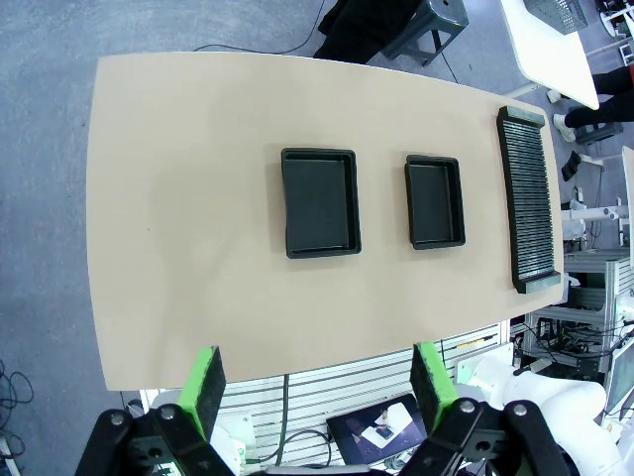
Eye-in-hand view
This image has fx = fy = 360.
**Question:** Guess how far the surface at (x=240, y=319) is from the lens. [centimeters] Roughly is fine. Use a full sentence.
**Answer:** The camera is separated from the surface at (x=240, y=319) by 60 centimeters.

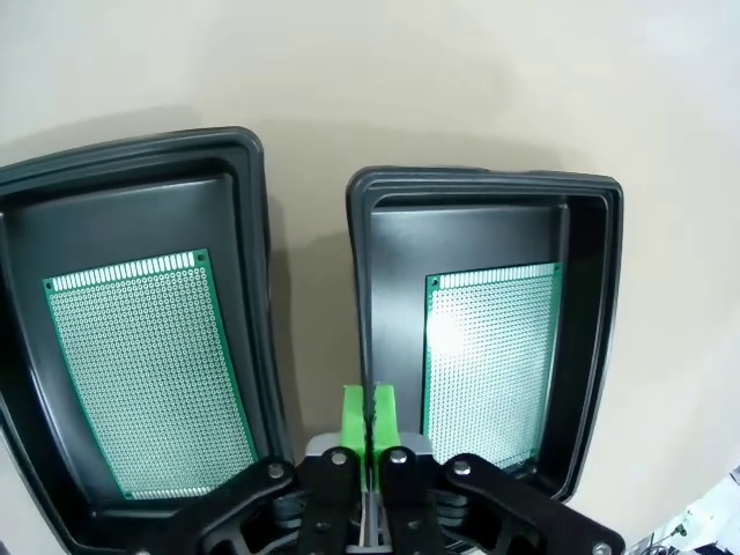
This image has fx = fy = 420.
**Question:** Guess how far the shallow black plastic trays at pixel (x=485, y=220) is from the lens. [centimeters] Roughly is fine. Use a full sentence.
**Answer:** The camera is separated from the shallow black plastic trays at pixel (x=485, y=220) by 16 centimeters.

